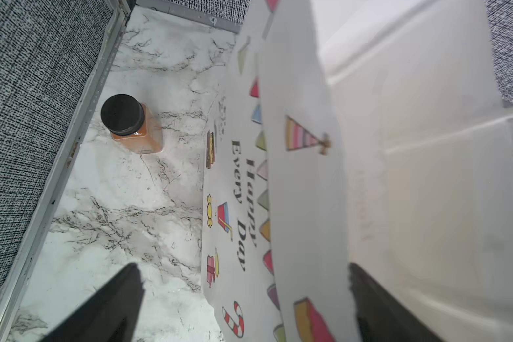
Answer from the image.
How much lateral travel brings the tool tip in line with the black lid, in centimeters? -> left by 13
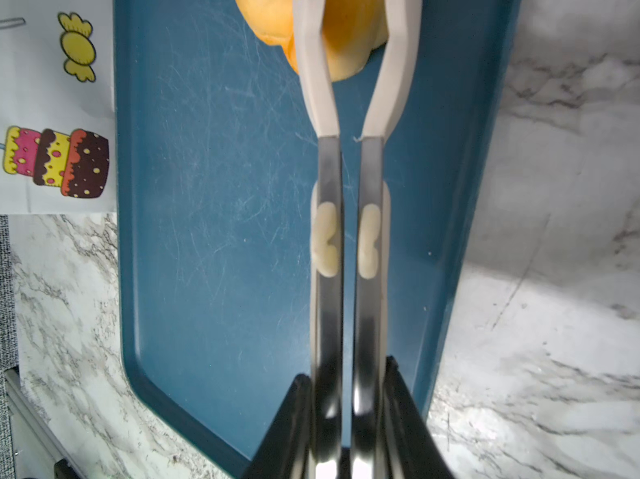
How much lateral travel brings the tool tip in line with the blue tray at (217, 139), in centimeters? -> left by 9
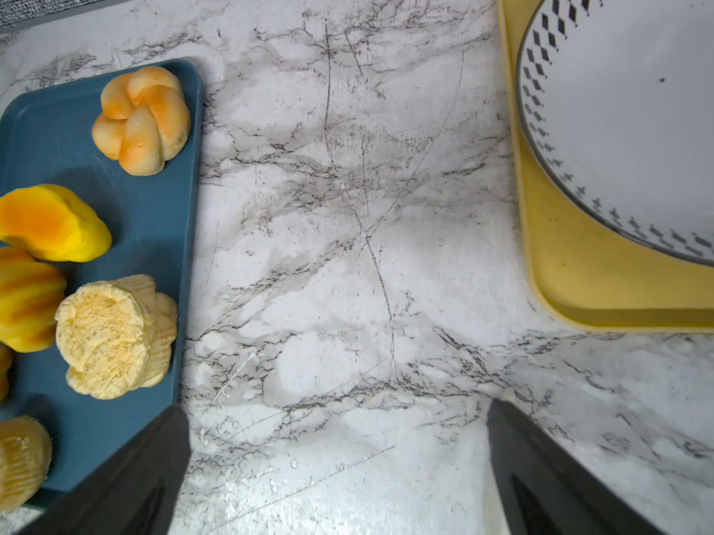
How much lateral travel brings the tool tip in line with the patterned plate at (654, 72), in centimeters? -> right by 21
